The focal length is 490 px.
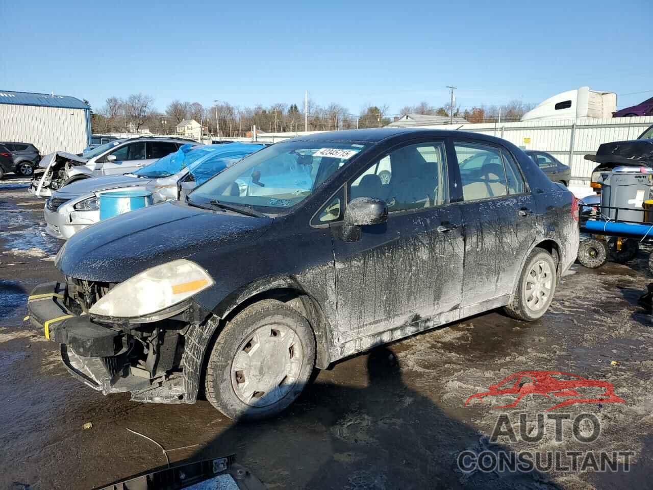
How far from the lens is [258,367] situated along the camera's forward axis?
3.00 meters

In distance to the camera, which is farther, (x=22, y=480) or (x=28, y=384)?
(x=28, y=384)

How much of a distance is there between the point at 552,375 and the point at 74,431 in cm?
345

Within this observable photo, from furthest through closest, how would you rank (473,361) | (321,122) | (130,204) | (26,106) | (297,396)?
1. (321,122)
2. (26,106)
3. (130,204)
4. (473,361)
5. (297,396)

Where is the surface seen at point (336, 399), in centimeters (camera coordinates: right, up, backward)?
(7, -109, -341)

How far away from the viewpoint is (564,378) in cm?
380

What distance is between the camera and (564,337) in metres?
4.66

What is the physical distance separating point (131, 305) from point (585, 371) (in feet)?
11.4

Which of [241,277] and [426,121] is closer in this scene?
[241,277]

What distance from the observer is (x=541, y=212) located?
4715 millimetres

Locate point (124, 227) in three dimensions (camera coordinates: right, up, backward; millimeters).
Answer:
(-1350, 114, -3260)

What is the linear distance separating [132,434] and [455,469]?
1.93m

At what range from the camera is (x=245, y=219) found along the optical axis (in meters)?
3.18

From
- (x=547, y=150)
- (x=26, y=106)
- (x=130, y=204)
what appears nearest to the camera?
(x=130, y=204)

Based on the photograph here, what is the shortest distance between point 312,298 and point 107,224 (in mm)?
1612

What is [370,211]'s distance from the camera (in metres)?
3.06

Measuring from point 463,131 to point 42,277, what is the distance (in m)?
5.59

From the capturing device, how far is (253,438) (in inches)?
116

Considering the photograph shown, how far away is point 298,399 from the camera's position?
11.2 ft

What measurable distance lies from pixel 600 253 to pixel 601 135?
50.2 feet

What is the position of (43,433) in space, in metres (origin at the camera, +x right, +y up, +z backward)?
(-1.73, -1.16, -2.99)

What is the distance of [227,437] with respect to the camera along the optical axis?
296cm

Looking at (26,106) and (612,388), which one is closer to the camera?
(612,388)
